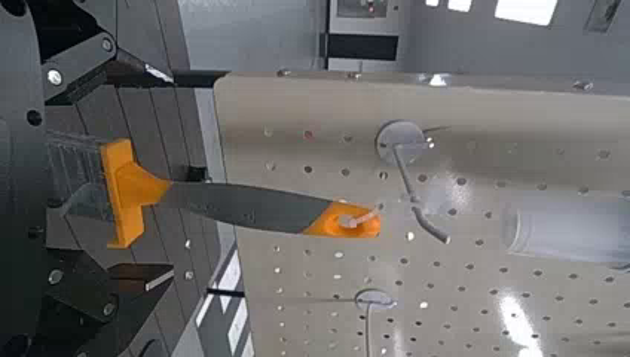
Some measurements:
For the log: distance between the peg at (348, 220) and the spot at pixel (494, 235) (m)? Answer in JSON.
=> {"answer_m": 0.17}
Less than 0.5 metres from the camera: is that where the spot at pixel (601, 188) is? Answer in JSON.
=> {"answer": true}
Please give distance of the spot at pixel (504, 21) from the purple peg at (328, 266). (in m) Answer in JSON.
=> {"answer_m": null}
